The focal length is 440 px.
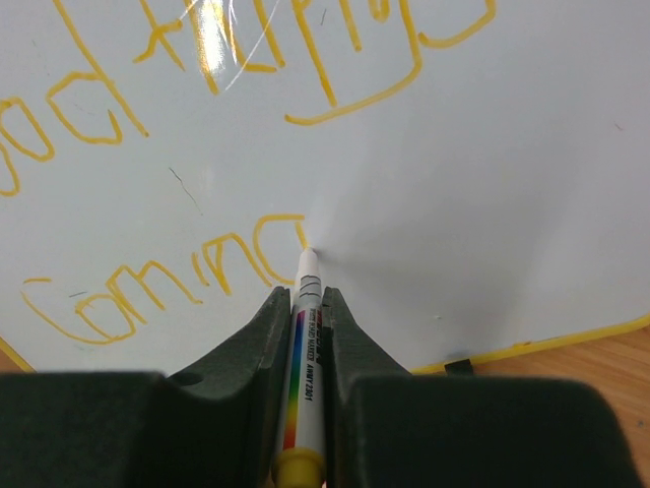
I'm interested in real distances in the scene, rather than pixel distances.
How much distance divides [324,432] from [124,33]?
15.1 cm

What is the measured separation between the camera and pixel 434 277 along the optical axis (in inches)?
7.82

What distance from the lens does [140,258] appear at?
210mm

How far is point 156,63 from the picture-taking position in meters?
0.160

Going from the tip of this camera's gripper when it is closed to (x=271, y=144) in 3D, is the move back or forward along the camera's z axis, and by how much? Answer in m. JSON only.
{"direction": "forward", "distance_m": 0.024}

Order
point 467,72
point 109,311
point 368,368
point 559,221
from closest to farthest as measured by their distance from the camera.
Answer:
point 368,368
point 467,72
point 559,221
point 109,311

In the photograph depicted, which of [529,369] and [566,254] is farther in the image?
[529,369]

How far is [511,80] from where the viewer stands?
15.1 centimetres

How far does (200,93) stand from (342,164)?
61 mm

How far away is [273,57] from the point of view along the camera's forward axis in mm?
155

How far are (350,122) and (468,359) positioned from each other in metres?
0.136

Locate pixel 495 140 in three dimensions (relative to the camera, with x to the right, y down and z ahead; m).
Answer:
(0.064, -0.039, 0.163)

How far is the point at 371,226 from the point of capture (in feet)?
0.617

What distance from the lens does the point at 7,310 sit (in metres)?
0.236

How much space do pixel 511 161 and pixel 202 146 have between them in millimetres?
121

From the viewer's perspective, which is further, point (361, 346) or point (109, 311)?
point (109, 311)

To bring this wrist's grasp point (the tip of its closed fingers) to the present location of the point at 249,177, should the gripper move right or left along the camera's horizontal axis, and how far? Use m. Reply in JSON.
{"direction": "left", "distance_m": 0.026}

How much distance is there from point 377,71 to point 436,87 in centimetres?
2.2

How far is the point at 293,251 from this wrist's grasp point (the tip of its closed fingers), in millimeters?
53

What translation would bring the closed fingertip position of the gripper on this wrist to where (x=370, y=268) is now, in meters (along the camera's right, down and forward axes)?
(0.026, -0.007, 0.051)

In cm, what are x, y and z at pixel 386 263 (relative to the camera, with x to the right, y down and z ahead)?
(2.8, 0.9, 19.8)

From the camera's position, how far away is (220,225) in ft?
0.640

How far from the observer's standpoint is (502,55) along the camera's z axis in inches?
5.80

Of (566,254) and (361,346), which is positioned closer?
(361,346)

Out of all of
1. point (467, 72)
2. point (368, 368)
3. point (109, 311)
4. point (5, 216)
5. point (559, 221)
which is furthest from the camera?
point (109, 311)

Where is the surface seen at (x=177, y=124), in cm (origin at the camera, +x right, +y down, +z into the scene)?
(-5.8, -4.7, 17.2)

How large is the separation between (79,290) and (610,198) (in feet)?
0.814
